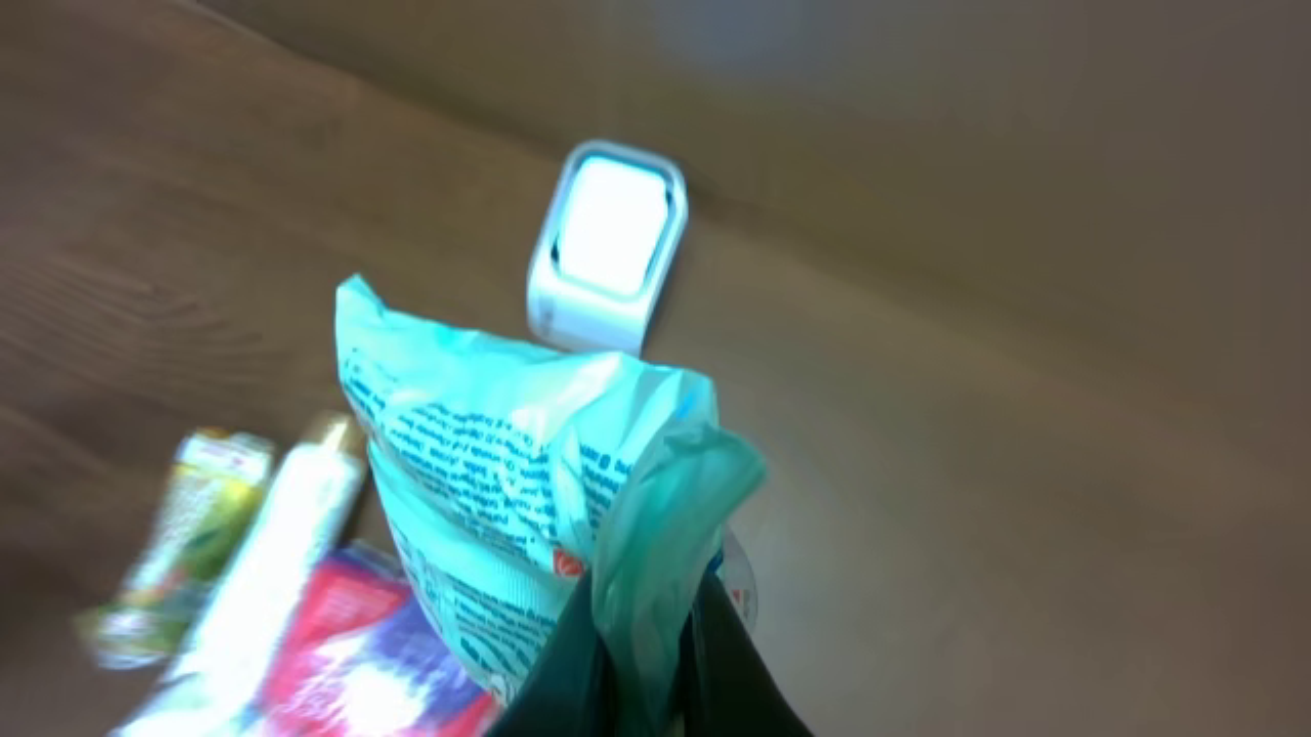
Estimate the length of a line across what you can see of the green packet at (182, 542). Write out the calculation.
Actual span ≈ 16.1 cm
Opposite edges: (108, 666), (247, 434)
Apparent span = √((247 - 108)² + (666 - 434)²) = 270 px
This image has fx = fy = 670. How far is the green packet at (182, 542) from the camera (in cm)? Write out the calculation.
Distance from the camera = focal length × actual span / apparent span = 670 × 16.1 / 270 = 40.0 cm
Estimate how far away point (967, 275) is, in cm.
50.9
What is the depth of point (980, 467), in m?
0.478
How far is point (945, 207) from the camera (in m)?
0.464
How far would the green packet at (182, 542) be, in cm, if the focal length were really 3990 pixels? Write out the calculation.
Distance from the camera = focal length × actual span / apparent span = 3990 × 16.1 / 270 = 237.9 cm
